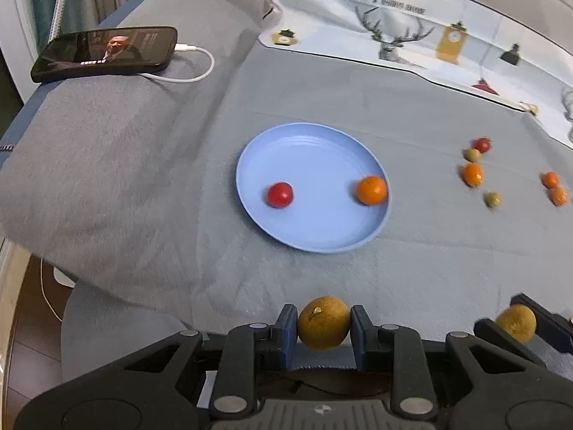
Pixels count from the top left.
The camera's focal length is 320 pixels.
Query: Which way would a fan aimed from the phone near (115, 50) at the red tomato near (281, 194) push the air, right or left as seen by the camera?
Result: right
Query: Suppose wrapping paper unrolled sideways across the frame reached the red tomato near (281, 194) first and the orange near (371, 192) second. Which edge, left or right, did it start at?
Result: left
Query: Starting at the camera, which would the arm touch after the longer straight move, the phone near (115, 50) or the orange near (371, 192)?
Result: the orange
